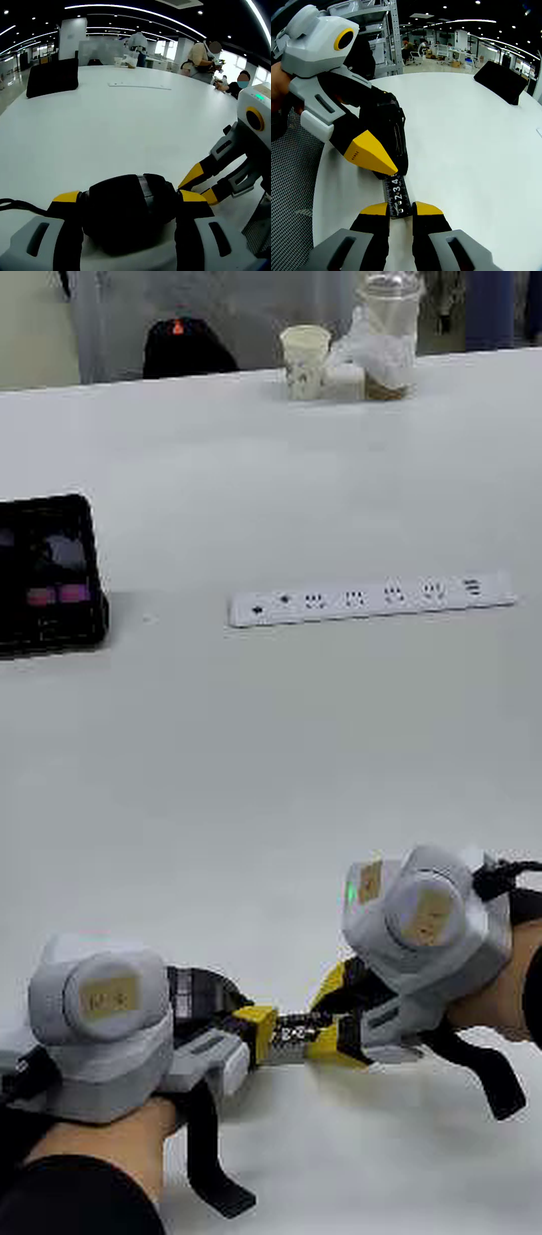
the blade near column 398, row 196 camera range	10.9 centimeters
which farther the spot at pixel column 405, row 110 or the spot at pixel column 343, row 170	the spot at pixel column 405, row 110
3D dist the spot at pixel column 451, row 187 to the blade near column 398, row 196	6.6 centimeters
